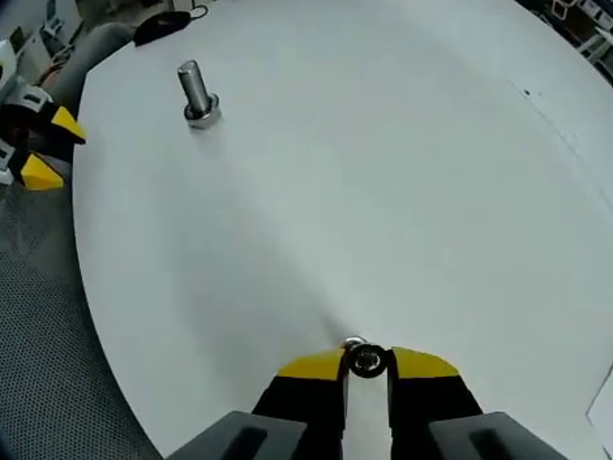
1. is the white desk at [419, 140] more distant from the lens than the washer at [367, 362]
yes
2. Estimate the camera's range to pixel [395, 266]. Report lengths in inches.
around 7.6 inches
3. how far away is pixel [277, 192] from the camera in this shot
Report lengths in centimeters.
around 21.9 centimeters
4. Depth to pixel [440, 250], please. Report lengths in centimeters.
around 19.6 centimeters
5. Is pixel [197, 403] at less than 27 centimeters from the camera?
yes
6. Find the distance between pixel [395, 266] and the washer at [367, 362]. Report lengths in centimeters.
around 9.5 centimeters
